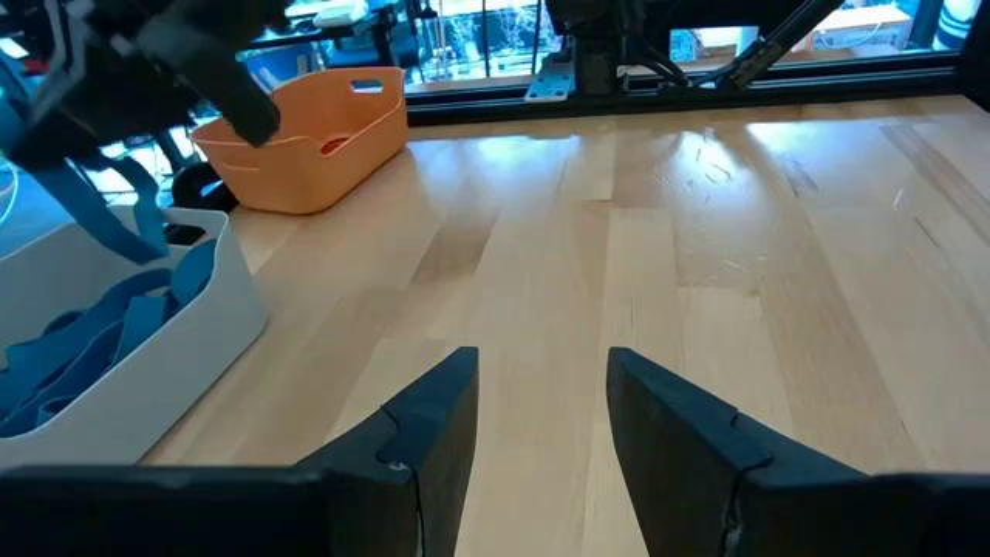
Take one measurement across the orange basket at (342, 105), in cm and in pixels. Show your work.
Physical span ≈ 20.6 cm
Edges: (227, 185), (402, 96)
Span in pixels = √((402 - 227)² + (185 - 96)²) = 196 px
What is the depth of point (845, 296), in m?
0.29
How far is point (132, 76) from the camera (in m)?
0.24
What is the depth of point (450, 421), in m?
0.07
